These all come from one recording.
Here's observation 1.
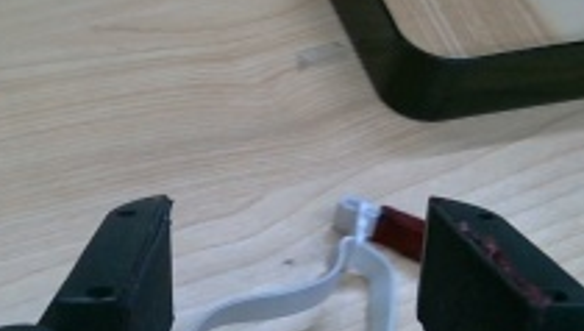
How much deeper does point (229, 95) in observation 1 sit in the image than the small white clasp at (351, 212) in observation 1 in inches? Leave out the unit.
1.4
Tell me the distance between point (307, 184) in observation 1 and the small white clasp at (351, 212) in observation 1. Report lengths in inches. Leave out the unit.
0.9
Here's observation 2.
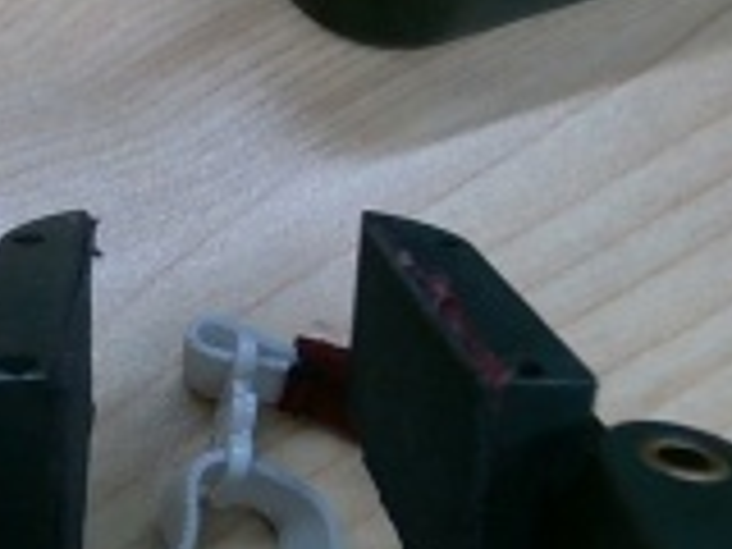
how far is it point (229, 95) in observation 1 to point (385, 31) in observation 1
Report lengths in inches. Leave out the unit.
2.3
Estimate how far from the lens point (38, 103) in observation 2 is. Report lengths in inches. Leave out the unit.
5.3
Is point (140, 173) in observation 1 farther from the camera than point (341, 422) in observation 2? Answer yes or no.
yes
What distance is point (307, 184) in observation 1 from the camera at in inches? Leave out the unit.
8.0
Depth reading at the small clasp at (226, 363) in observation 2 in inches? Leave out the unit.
4.6
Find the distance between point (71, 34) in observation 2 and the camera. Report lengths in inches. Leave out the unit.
5.5
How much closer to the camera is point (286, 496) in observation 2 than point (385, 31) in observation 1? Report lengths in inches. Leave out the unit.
4.1
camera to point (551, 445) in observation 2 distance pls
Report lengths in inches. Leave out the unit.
3.1
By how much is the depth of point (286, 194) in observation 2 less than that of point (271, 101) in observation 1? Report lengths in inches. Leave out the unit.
3.4
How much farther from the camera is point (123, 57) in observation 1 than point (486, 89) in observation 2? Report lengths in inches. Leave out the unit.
3.0
